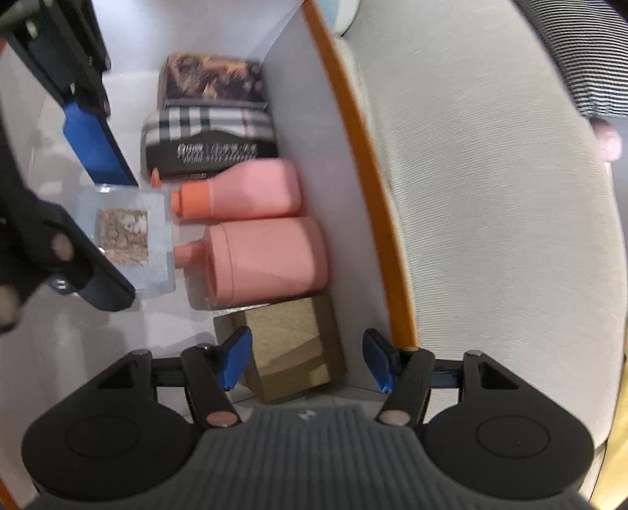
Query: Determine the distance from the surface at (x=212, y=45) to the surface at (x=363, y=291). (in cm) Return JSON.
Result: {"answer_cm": 24.8}
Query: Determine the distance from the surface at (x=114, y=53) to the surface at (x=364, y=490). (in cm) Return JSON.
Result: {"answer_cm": 31.4}
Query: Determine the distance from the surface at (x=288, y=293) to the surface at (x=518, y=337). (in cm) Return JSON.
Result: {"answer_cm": 25.6}
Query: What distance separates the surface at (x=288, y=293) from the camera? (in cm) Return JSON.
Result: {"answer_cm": 17.0}
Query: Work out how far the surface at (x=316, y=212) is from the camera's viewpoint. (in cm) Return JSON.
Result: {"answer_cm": 18.2}
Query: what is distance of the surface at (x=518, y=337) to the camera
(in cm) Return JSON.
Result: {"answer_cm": 23.2}
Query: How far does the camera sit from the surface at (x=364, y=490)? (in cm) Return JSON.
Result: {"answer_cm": 3.5}
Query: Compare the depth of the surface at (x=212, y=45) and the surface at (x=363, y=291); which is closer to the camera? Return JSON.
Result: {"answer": "surface at (x=363, y=291)"}
